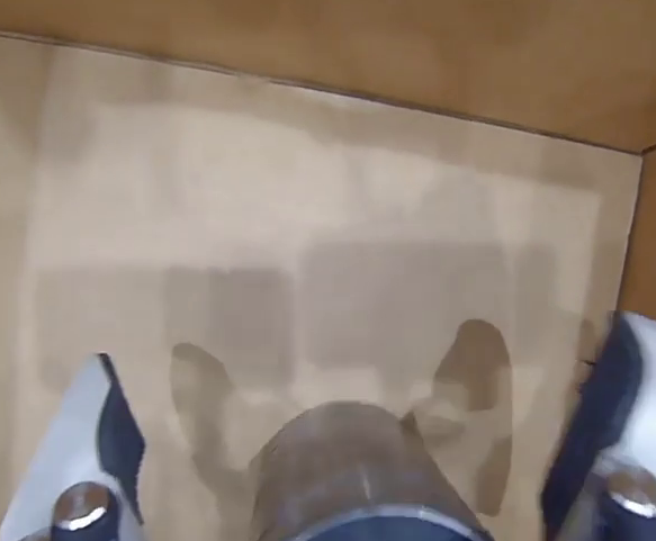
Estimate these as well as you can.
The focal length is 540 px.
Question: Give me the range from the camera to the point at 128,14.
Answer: 13 cm

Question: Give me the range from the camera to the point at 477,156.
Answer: 16 cm

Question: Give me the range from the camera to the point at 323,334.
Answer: 15 cm

